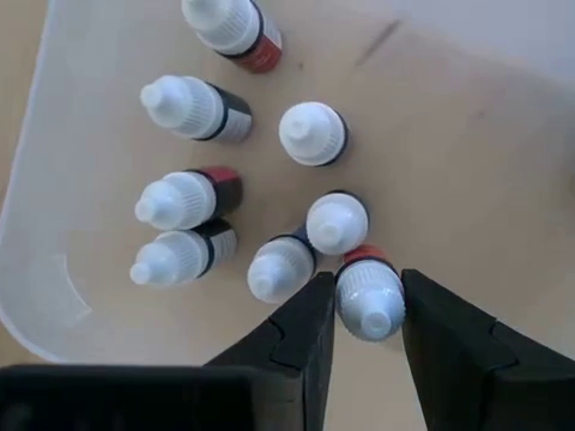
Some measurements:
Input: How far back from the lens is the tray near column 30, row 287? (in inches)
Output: 7.1 in or so.
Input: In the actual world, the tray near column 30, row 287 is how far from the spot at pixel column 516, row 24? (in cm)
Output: Close to 22.0 cm.
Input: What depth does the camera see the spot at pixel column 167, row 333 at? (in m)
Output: Close to 0.168 m.
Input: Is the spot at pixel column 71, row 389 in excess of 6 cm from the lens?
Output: No
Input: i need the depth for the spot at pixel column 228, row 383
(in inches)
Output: Maybe 1.4 in.
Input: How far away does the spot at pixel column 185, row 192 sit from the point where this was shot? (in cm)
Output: Close to 11.6 cm.
